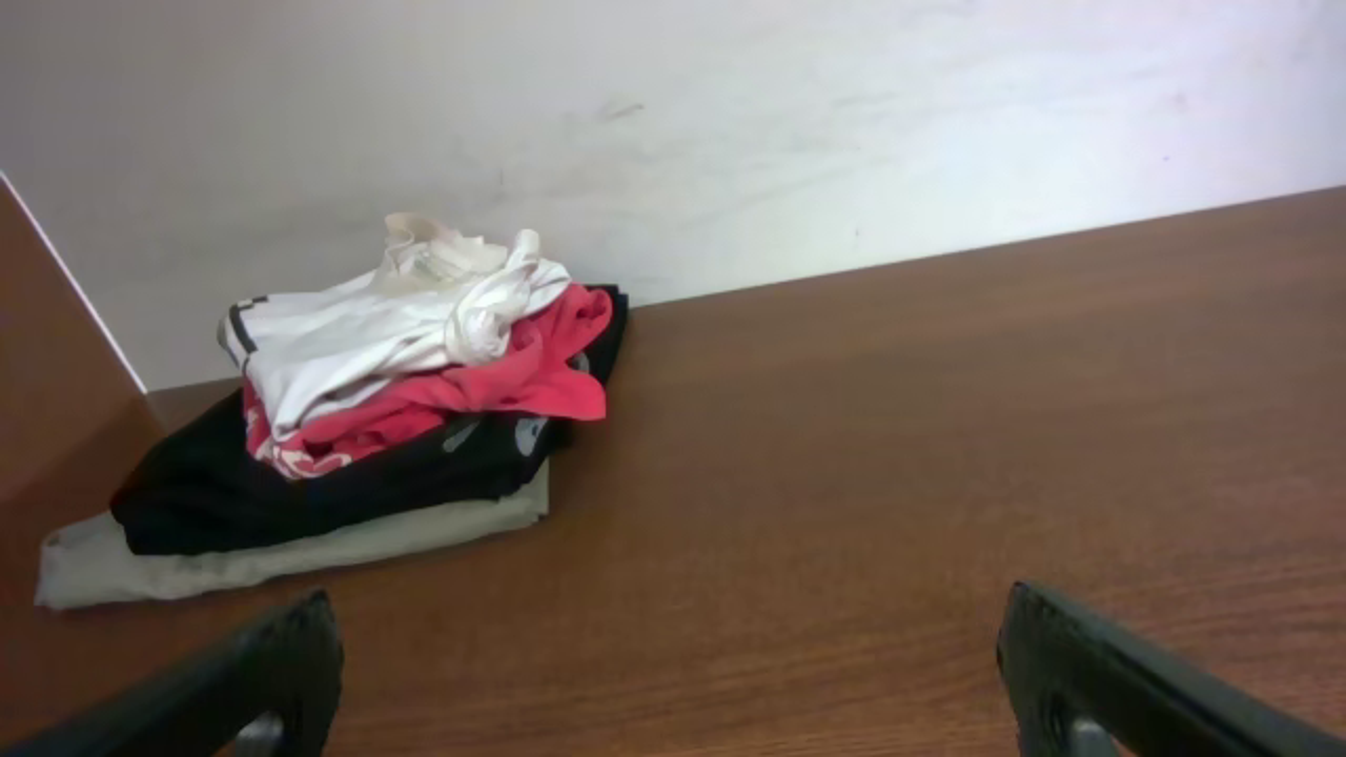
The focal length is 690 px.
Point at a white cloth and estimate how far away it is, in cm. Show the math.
Position in the image: (423, 316)
Edges: (258, 392), (535, 234)
Apparent size = sqrt((535 - 258)^2 + (392 - 234)^2) = 319 px
Physical size ≈ 18.2 cm
Distance from the camera = focal length * physical size / apparent size = 690 * 18.2 / 319 = 39.4 cm
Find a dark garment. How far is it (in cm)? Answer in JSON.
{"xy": [202, 501], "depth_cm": 38.5}
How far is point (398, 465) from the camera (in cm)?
36.9
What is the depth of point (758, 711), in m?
0.267
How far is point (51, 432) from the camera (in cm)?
58.4
